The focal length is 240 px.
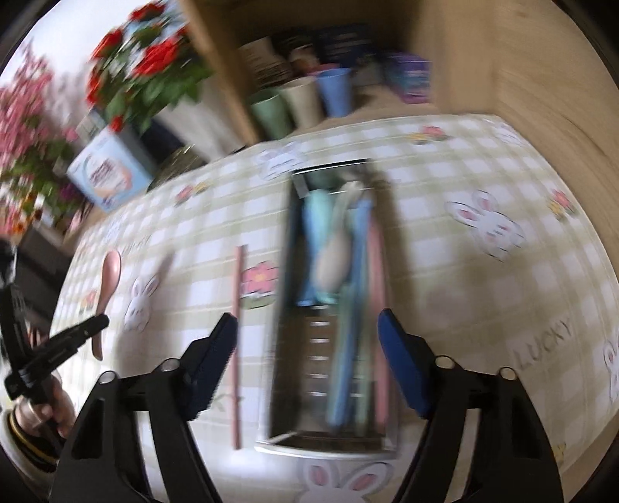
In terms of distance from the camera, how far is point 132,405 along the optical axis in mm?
55

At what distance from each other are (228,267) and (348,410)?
0.670 feet

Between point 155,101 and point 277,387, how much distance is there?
450mm

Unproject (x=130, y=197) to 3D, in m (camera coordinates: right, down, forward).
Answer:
(-0.555, -0.189, 0.592)

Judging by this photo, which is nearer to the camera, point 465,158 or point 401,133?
point 465,158

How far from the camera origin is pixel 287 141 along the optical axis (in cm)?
40.5

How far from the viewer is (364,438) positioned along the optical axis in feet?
0.476

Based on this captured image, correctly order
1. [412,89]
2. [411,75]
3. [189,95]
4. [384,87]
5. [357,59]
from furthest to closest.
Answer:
[384,87], [357,59], [412,89], [411,75], [189,95]

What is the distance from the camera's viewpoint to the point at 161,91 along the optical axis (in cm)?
26.6

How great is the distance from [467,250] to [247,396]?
25.9cm

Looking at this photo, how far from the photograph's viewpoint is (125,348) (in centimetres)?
25.4

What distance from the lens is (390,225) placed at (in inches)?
9.77

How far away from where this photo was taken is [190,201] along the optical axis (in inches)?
15.26

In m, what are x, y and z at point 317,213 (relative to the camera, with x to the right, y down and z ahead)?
(0.013, -0.047, 0.253)

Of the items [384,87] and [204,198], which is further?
[384,87]

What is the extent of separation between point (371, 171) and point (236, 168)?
24.2 centimetres

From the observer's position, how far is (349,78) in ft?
1.283
